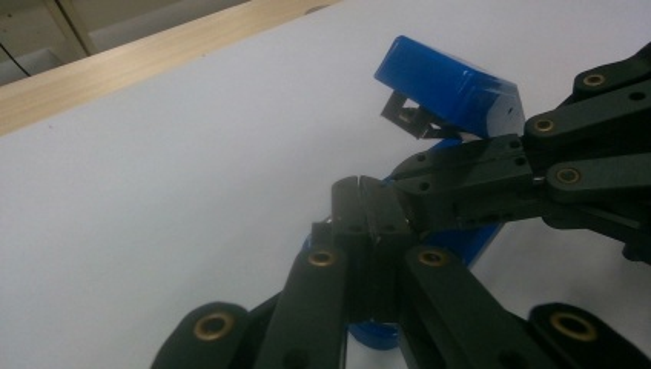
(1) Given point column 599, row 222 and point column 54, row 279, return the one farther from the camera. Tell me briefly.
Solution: That's point column 54, row 279.
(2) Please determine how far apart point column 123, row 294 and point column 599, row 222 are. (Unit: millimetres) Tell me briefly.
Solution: 171 millimeters or so.
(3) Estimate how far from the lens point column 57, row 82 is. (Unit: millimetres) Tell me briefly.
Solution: About 269 millimeters from the camera.
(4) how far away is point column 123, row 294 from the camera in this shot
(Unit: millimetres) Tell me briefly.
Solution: Roughly 141 millimeters.
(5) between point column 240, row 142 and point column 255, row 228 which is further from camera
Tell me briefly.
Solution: Probably point column 240, row 142.
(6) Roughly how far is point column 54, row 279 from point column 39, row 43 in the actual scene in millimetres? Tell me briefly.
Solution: Close to 1265 millimeters.
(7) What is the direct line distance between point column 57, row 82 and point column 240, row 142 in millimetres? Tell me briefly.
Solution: Roughly 191 millimeters.
